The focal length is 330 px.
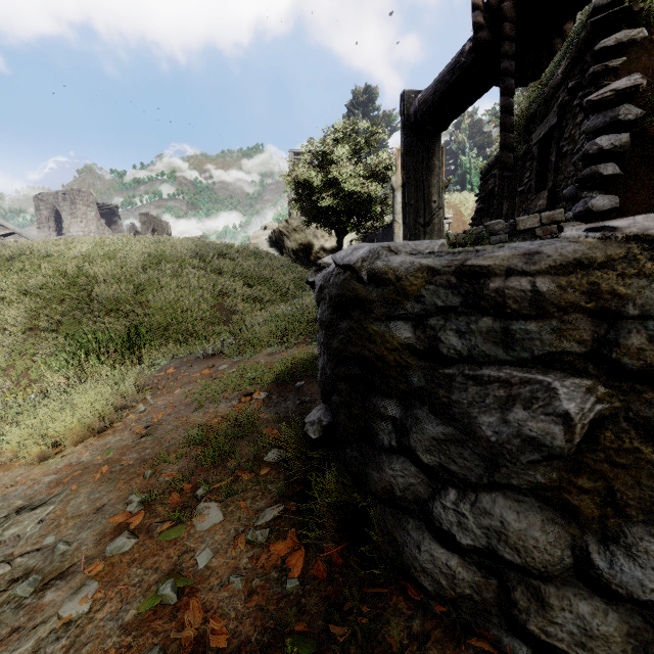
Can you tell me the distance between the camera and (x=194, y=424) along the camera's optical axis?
7.70 feet

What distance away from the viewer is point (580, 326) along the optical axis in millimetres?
604

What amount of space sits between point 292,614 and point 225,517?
1.79ft

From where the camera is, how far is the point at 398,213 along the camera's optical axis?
544 inches

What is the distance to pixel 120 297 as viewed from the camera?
6203 mm

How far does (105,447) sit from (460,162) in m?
39.2

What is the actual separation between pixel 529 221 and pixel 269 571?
152 inches

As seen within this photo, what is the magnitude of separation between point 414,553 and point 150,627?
84 cm

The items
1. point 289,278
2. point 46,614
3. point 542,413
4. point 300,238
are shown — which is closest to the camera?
point 542,413

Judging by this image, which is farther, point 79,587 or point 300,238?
point 300,238

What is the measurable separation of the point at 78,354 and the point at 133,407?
2.77 meters

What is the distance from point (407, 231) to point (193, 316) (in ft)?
15.2

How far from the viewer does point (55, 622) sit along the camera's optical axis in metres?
1.09

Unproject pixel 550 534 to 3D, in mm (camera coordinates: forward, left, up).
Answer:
(687, -469, -437)

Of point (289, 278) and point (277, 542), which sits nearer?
point (277, 542)

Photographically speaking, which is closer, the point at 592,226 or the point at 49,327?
the point at 592,226

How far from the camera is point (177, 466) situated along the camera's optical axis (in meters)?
1.85

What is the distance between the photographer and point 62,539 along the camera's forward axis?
149 cm

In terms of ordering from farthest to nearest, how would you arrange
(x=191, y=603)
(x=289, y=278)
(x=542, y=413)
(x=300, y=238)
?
(x=300, y=238), (x=289, y=278), (x=191, y=603), (x=542, y=413)

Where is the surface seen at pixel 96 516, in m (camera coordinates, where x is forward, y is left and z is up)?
(1.59, 1.12, -0.92)

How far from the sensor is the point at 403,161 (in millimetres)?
2346

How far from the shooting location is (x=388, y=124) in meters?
34.7

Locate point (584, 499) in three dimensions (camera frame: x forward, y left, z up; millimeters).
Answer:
(638, -502, -336)
